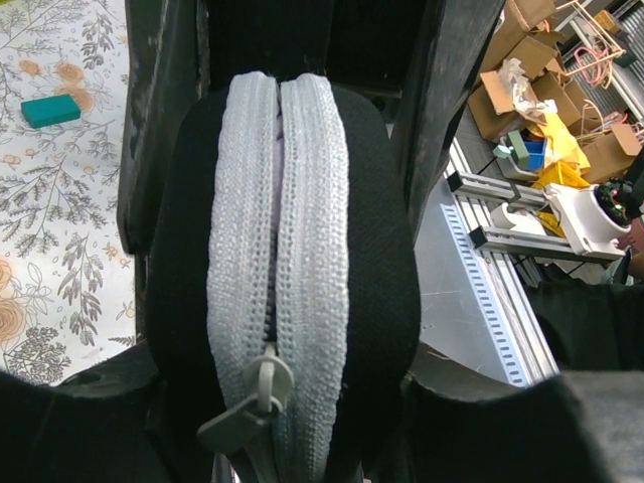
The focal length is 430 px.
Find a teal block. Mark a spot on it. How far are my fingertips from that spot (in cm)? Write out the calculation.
Where the fingertips would meet: pixel (287, 300), depth ≈ 14.9 cm
Teal block: pixel (47, 111), depth ≈ 44.0 cm
Ahead = object depth - fingertip depth = 44.0 - 14.9 = 29.1 cm
Right of the fingertips ≈ -25.1 cm
Down from the fingertips ≈ -15.7 cm
Distance = √(ahead² + right² + down²) = √(29.1² + (-25.1)² + (-15.7)²) = 41.5 cm
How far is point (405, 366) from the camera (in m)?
0.080
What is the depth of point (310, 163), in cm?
8.5
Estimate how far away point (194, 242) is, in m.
0.083
